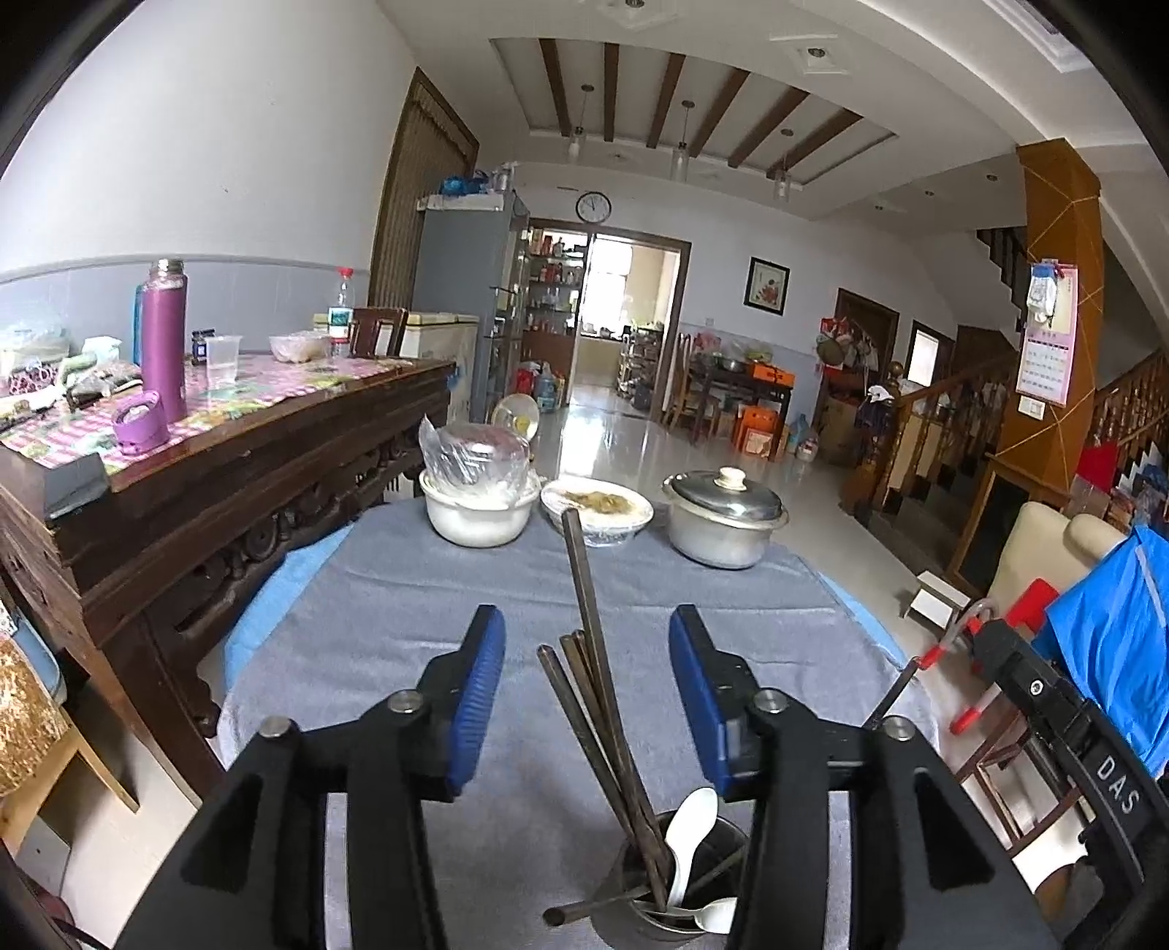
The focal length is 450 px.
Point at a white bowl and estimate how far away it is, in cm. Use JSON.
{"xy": [465, 525], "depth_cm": 62.0}
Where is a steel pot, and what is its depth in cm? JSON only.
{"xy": [724, 516], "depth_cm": 65.7}
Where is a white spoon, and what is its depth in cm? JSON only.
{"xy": [695, 816], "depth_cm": 19.6}
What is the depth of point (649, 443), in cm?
388.5
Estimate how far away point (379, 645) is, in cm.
42.1
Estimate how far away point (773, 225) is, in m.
3.984
